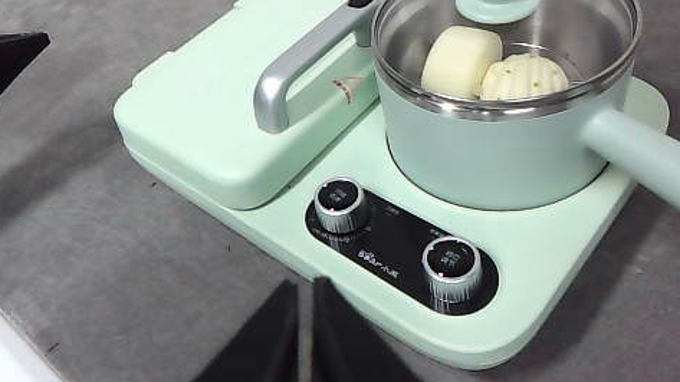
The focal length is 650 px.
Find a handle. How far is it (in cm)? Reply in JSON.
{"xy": [664, 170], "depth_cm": 33.6}
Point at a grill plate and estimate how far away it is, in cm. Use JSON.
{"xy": [249, 111], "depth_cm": 47.6}
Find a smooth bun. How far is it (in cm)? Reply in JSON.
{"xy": [462, 61], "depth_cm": 41.7}
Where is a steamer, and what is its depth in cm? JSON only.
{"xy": [506, 111], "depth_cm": 35.2}
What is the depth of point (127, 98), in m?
0.52
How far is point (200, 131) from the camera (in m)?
0.47
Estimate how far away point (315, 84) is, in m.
0.47
